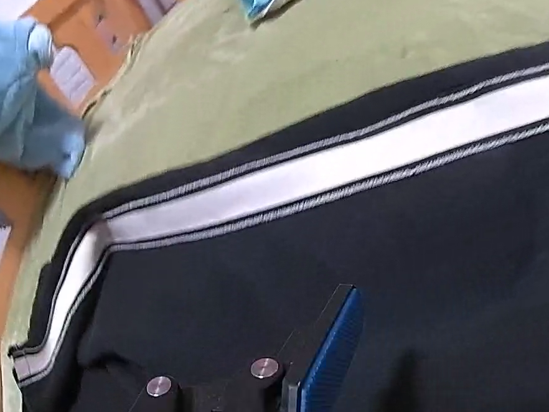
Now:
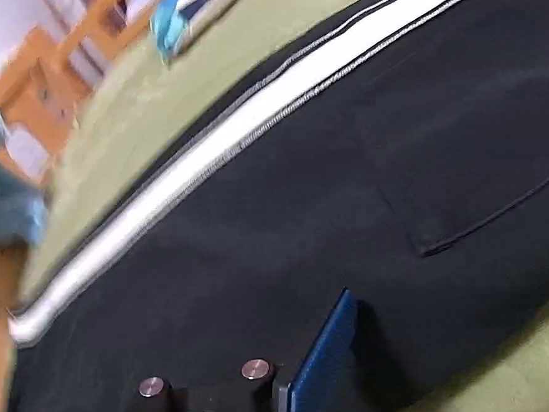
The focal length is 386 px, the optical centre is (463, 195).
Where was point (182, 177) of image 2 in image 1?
[302, 197]
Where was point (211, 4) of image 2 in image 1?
out of view
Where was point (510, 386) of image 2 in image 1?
out of view
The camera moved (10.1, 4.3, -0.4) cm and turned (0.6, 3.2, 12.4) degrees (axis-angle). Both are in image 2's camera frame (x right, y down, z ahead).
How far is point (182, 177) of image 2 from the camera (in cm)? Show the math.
Match in image 1: (302, 197)
Lens distortion: too large to triangulate
Estimated depth ~ 24.3 cm
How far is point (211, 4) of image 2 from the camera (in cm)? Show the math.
Match in image 1: out of view, so can't triangulate
Estimated depth ~ 54.0 cm
